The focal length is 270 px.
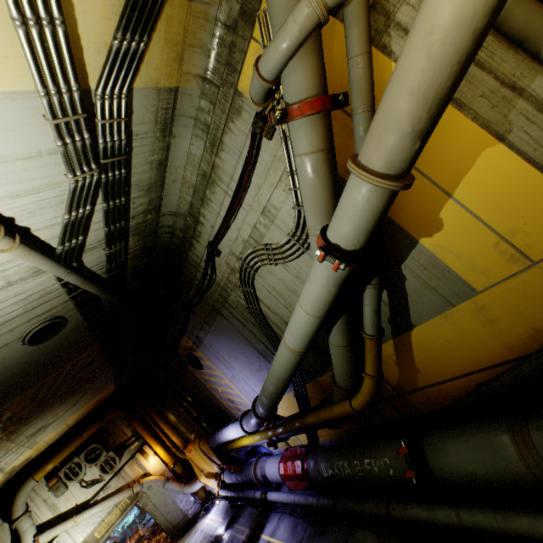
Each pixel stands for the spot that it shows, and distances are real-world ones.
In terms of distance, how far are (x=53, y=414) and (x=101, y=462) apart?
434cm

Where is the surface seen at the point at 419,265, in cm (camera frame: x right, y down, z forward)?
(209, -9, 384)

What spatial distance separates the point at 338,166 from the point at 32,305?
5.98 metres

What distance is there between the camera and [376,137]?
2.31m

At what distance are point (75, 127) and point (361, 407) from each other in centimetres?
562

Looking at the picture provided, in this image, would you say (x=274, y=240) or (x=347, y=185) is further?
(x=274, y=240)

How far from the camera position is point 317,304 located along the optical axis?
11.9 ft

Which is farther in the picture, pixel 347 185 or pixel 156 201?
pixel 156 201

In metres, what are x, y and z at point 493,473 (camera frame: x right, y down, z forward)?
(2.68, 2.44, 3.28)

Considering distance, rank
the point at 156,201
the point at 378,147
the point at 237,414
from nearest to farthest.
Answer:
the point at 378,147
the point at 156,201
the point at 237,414

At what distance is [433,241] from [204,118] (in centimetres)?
411

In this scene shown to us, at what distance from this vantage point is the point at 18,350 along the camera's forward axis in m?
5.73

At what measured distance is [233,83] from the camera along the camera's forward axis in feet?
13.4

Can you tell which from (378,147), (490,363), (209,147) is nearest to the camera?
(378,147)

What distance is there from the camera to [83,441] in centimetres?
1312

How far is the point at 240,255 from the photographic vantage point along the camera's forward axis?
5922 mm

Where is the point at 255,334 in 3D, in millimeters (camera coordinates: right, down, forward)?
(-412, 1659, 7125)

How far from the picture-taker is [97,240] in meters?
5.20

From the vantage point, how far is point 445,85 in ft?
6.40

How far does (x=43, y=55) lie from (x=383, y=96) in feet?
10.4

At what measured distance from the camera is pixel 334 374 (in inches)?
197

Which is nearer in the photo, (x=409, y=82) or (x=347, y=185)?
(x=409, y=82)

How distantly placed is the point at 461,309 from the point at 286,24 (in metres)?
4.00
